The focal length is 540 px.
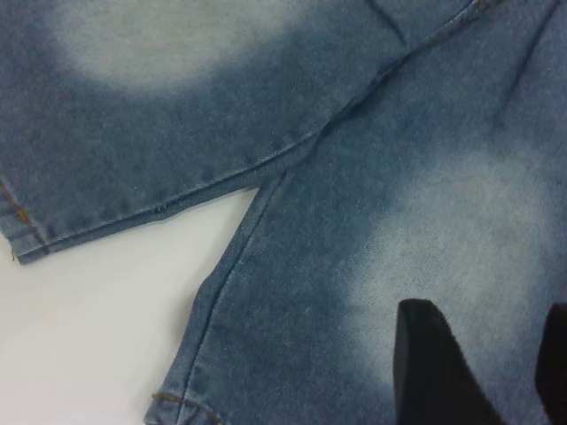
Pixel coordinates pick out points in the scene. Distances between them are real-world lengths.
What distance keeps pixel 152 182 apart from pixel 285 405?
0.15 m

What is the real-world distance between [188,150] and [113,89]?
57 millimetres

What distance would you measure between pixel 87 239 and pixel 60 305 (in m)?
0.04

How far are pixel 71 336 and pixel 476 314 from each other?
22.7cm

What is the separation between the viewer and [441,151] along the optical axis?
324 mm

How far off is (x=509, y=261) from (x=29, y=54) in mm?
306

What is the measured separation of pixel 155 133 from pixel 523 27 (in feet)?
0.76

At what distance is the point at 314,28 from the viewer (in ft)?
1.06

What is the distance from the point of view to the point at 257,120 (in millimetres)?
320

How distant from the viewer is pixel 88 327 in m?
0.30

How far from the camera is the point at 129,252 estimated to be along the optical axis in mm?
311

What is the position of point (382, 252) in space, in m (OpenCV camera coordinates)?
(0.054, 0.020, 0.314)

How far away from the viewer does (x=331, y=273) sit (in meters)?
0.31

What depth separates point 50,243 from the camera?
0.999ft

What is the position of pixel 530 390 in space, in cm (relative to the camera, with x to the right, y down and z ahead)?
(13.6, 9.7, 31.0)

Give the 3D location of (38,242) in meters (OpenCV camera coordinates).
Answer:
(-0.139, 0.013, 0.303)

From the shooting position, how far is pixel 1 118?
314 mm

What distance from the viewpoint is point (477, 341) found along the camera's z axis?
1.022 ft
